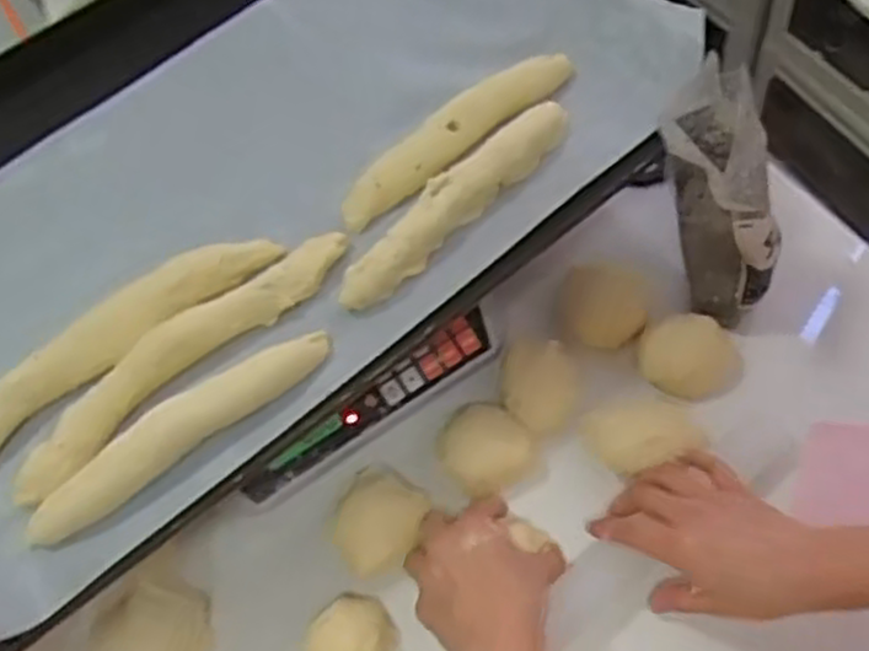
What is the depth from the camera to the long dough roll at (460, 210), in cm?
59.9
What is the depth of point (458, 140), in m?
0.615
